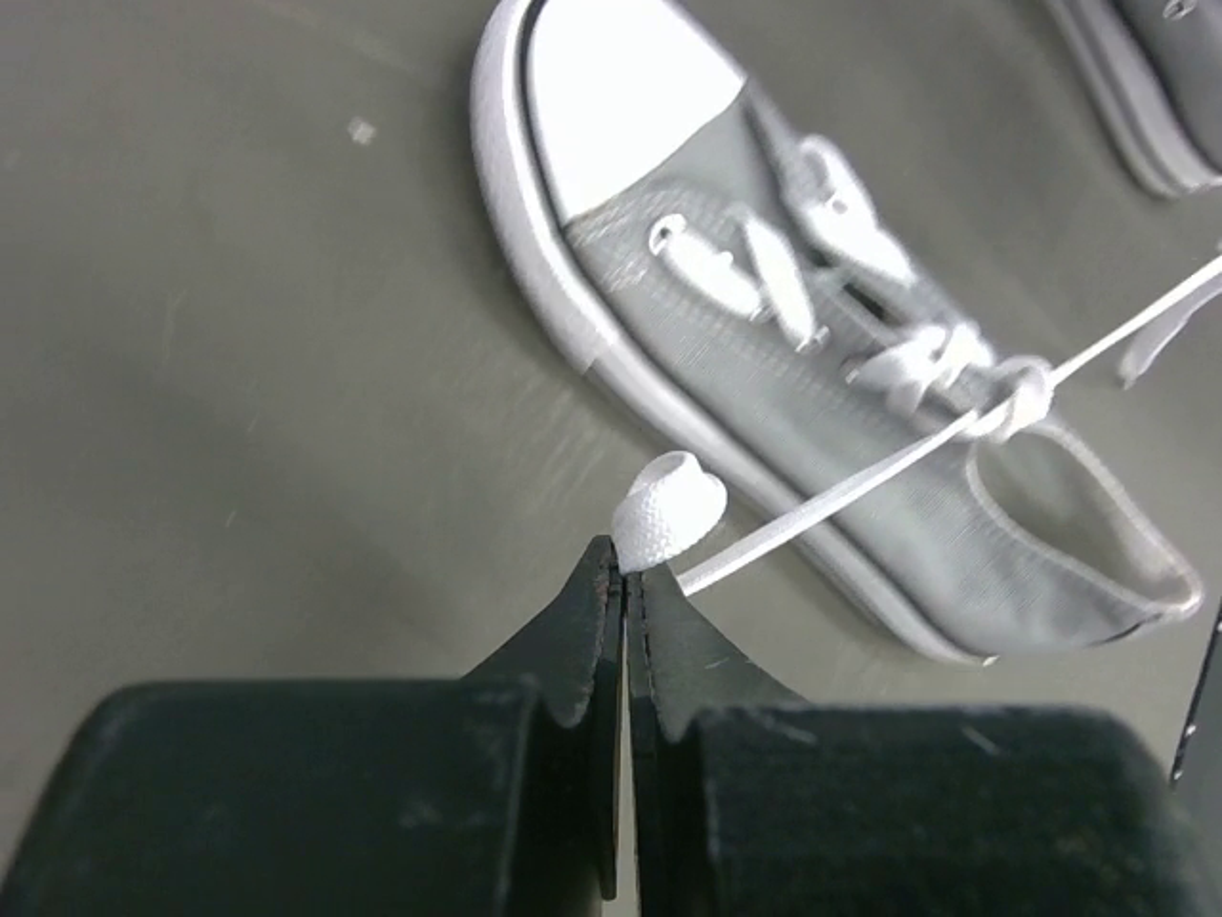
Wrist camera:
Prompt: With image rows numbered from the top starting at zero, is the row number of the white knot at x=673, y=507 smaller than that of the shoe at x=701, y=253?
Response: No

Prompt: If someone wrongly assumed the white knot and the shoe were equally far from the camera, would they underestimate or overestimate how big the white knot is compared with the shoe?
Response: Overestimate

